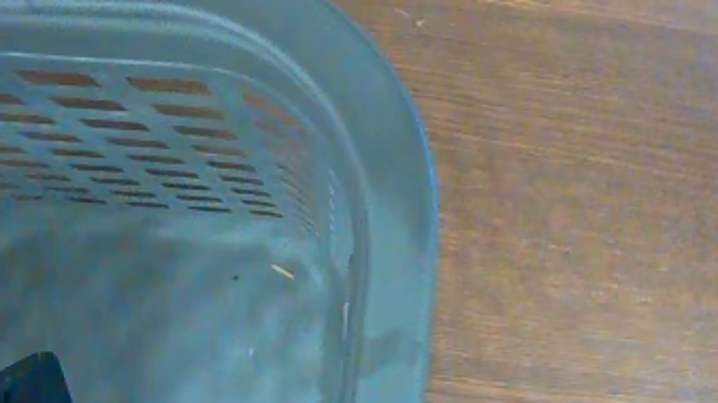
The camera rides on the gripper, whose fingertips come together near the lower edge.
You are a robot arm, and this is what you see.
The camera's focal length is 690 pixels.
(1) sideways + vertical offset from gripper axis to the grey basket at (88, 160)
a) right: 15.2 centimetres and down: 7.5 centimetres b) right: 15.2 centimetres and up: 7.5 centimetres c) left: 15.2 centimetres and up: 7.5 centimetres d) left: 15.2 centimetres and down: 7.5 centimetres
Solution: d)
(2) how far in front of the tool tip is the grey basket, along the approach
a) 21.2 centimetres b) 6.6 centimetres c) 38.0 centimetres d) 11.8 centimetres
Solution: a)
